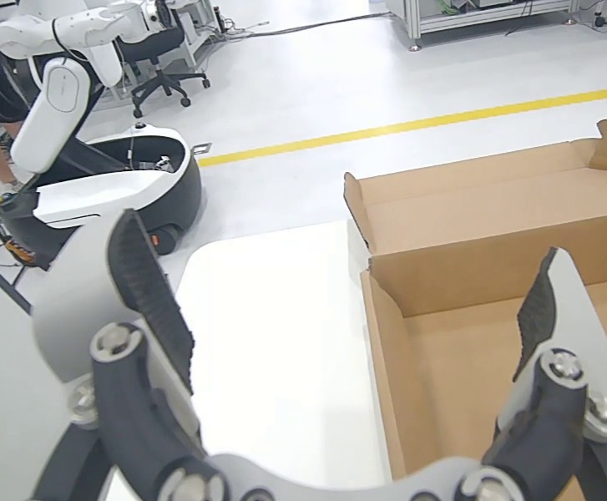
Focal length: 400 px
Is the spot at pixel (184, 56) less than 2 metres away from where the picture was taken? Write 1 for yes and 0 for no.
0
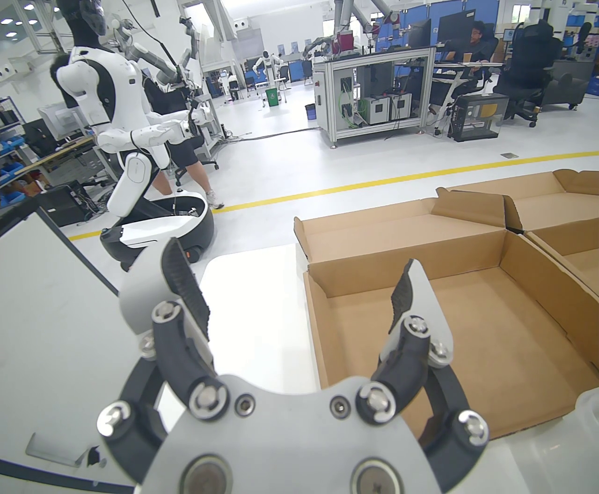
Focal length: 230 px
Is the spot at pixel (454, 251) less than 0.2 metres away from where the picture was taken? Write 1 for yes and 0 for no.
0
